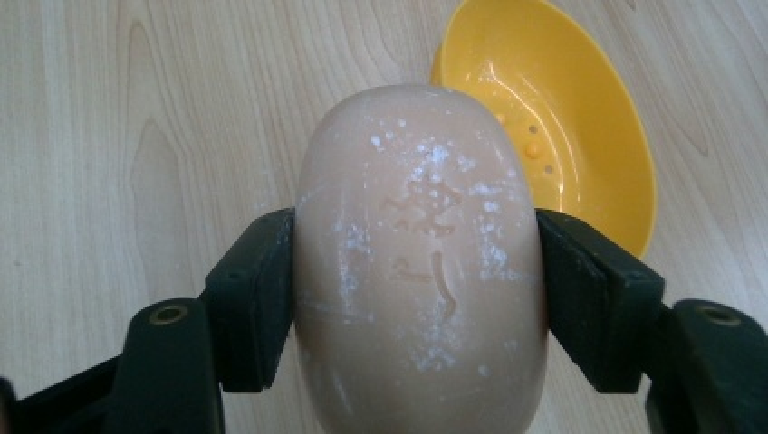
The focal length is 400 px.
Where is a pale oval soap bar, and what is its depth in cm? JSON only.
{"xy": [419, 284], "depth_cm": 6.9}
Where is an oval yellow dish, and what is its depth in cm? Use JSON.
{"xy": [518, 58], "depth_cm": 18.6}
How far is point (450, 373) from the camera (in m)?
0.066
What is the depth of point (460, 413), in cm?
6.6
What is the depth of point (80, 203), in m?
0.184
